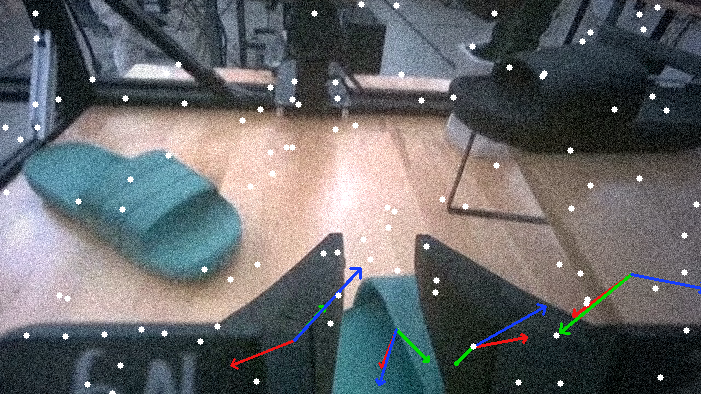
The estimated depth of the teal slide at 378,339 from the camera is 27 cm.
